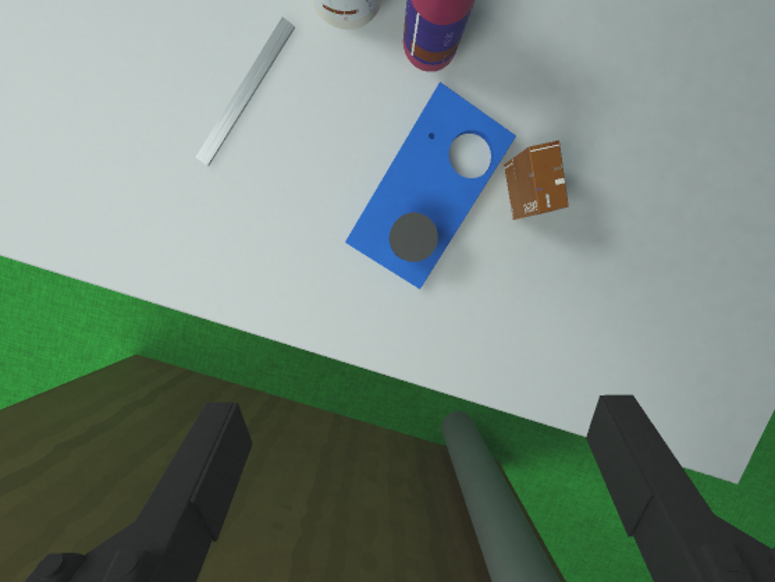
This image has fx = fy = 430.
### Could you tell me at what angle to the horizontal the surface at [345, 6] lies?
~90 degrees

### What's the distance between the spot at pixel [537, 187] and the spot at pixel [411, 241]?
~11.5 centimeters

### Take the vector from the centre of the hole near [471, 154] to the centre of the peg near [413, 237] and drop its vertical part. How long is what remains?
~9.7 centimeters

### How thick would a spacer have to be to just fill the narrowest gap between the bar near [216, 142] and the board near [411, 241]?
~13.7 centimeters

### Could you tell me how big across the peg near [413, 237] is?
~4.3 centimeters

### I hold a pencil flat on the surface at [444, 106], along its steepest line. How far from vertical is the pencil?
~90 degrees

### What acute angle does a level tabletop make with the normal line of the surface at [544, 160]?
~90 degrees

